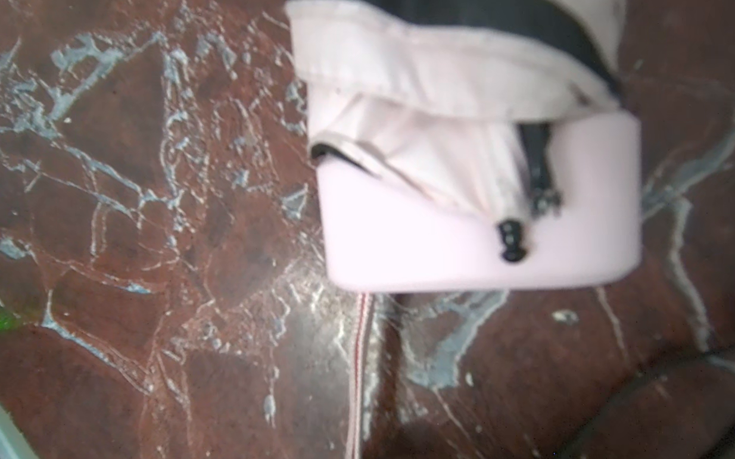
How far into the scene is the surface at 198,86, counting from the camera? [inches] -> 4.4
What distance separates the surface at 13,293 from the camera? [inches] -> 5.5
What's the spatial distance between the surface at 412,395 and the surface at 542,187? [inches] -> 2.2
